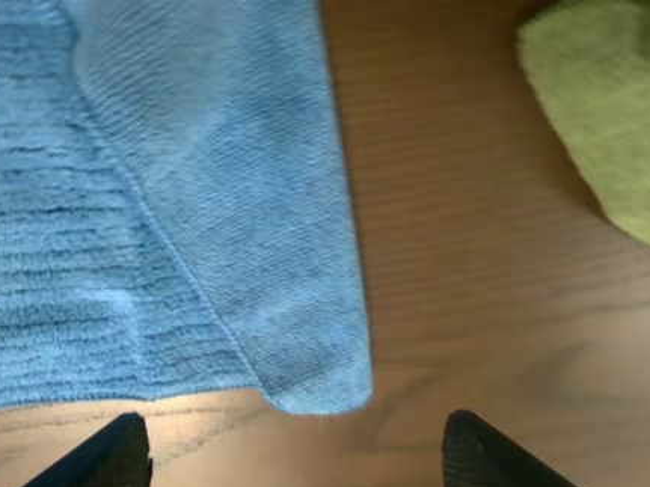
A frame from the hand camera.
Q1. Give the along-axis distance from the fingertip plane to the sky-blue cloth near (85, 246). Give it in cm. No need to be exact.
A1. Around 9 cm

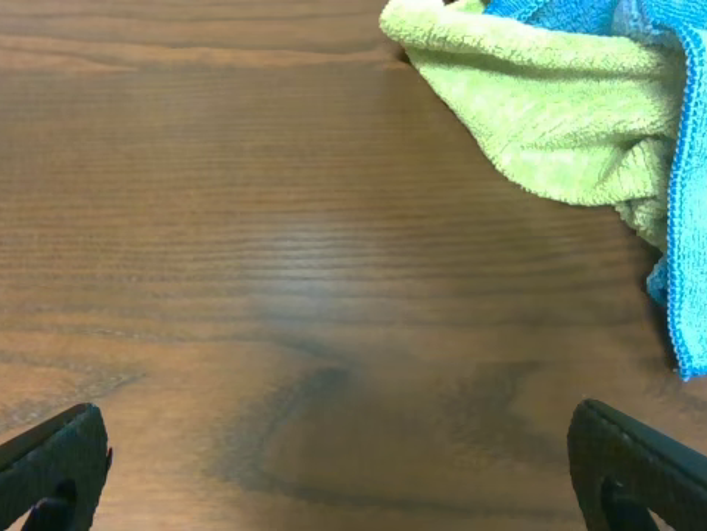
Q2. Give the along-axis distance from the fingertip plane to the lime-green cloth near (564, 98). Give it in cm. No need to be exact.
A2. Around 16 cm

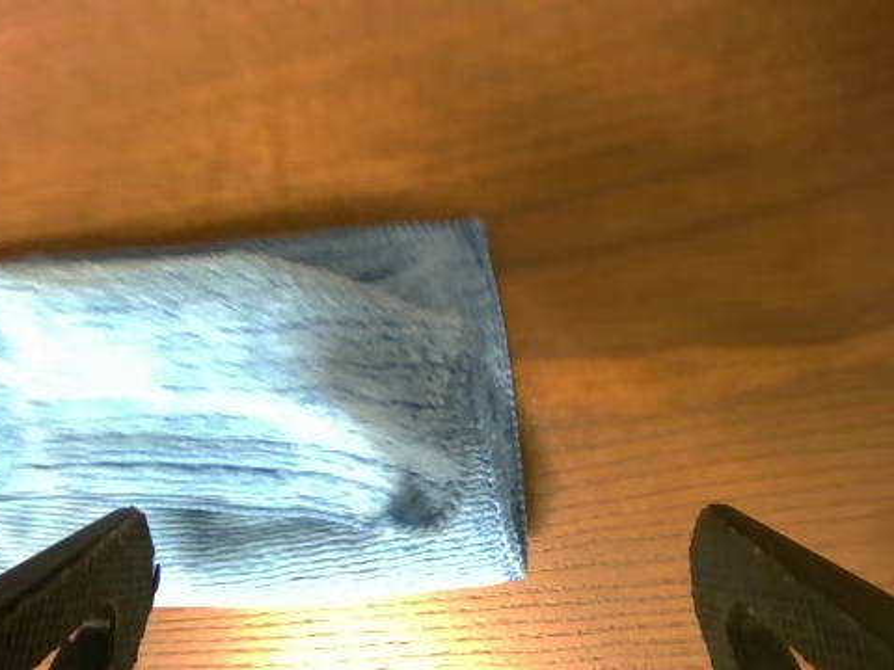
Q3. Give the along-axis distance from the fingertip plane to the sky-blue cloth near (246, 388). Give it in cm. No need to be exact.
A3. Around 8 cm

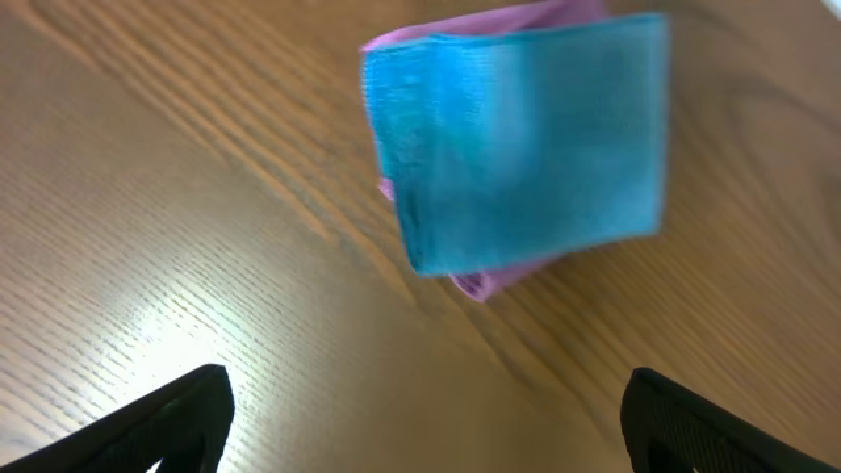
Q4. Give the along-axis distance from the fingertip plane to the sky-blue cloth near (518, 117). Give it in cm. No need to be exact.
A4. Around 14 cm

